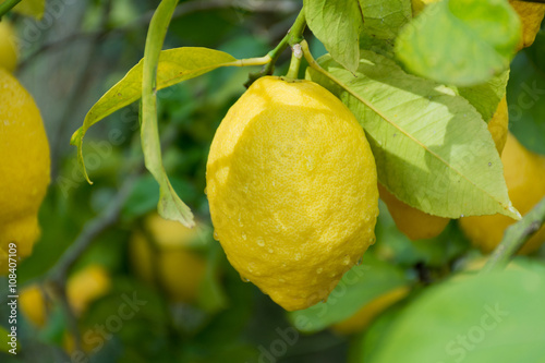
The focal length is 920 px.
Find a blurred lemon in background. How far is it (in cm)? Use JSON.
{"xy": [168, 257], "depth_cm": 73.8}
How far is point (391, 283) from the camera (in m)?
0.55
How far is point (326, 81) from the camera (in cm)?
38.6
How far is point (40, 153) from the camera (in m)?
0.40
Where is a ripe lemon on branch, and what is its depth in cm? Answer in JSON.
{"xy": [291, 190], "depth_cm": 34.5}
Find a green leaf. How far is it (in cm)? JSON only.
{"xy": [421, 138], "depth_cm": 36.1}
